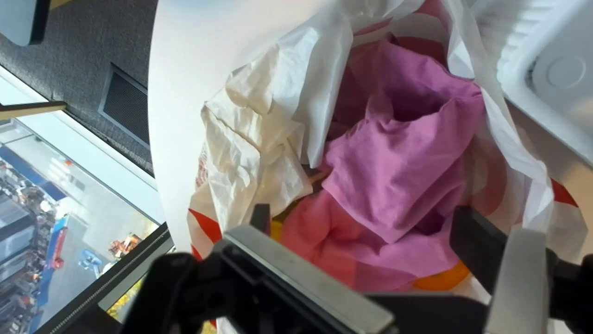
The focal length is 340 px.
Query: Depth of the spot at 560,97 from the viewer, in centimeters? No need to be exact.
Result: 15 centimeters
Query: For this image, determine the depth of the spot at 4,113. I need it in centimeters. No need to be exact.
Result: 124 centimeters
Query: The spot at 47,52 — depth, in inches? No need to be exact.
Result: 54 inches
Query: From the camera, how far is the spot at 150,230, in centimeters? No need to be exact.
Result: 153 centimeters
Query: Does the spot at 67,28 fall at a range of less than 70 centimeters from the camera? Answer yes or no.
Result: no
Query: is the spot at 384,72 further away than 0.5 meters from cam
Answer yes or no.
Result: no
